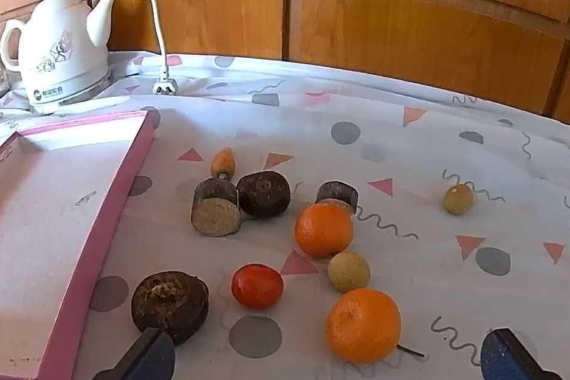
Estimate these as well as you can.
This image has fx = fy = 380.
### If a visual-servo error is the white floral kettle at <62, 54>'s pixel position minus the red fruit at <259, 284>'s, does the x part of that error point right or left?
left

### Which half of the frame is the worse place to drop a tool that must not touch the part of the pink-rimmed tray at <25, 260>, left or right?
left

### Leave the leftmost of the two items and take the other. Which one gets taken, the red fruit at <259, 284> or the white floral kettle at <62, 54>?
the red fruit

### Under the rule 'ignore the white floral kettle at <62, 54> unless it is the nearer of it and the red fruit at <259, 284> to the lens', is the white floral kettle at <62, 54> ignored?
yes

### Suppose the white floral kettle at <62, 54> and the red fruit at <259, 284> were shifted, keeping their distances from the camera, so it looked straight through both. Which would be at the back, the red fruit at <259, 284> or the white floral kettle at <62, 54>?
the white floral kettle

